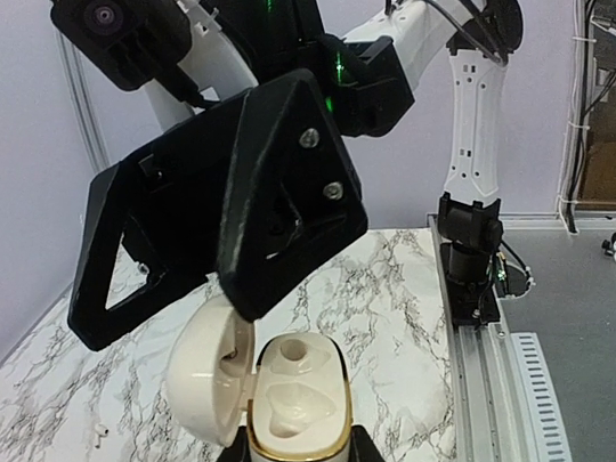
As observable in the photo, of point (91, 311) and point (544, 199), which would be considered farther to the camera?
point (544, 199)

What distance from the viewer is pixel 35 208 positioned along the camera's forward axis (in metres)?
0.64

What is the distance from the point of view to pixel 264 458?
0.222ft

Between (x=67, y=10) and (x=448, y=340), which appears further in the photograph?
(x=448, y=340)

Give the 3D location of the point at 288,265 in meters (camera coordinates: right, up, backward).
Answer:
(-0.005, -0.009, -0.104)

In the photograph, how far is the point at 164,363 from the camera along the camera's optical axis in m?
0.49

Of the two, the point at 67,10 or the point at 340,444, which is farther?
the point at 67,10

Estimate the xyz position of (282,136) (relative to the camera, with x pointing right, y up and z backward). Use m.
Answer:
(-0.007, 0.027, -0.108)

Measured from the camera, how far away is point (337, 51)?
223 mm

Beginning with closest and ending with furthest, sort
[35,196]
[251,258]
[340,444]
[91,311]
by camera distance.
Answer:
[340,444], [251,258], [91,311], [35,196]

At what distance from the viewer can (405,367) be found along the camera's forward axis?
433 millimetres

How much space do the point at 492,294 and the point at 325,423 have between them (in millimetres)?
513

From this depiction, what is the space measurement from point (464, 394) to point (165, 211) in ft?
1.27

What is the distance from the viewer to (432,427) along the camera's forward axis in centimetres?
35.6

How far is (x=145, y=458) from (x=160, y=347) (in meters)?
0.18

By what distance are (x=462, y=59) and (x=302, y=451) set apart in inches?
17.33

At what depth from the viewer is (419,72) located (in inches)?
11.07

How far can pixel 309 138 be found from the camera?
0.12 metres

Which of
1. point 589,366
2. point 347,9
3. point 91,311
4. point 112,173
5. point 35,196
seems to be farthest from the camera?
point 35,196

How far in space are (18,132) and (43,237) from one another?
22.1 cm

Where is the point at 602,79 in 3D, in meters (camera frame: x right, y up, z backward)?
(0.532, 0.276, -0.519)

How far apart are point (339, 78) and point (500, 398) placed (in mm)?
375

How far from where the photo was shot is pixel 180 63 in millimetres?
142
